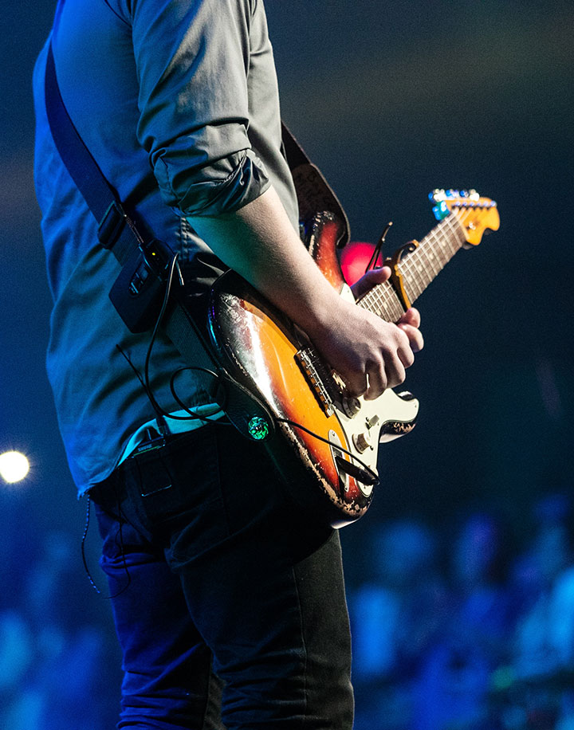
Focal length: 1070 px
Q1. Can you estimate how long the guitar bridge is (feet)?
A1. close to 0.3 ft

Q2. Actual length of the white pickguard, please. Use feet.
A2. Estimated 1.0 ft.

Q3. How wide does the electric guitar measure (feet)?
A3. Around 0.9 ft across.

